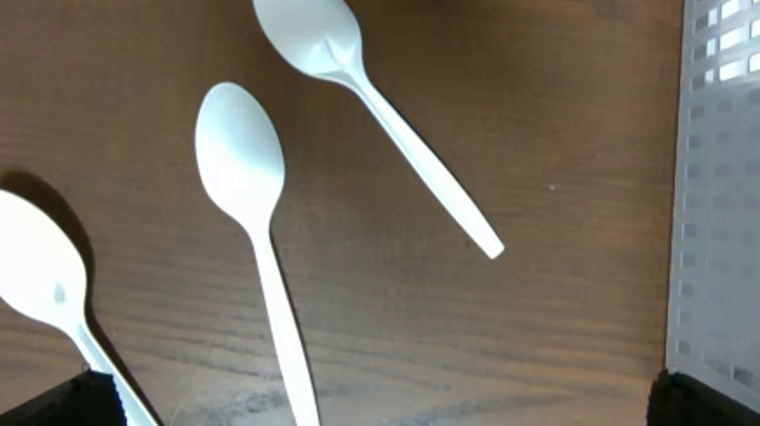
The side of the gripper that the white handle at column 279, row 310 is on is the left.
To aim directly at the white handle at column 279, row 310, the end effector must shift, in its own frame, down.
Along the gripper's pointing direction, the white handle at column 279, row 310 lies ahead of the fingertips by 14cm.
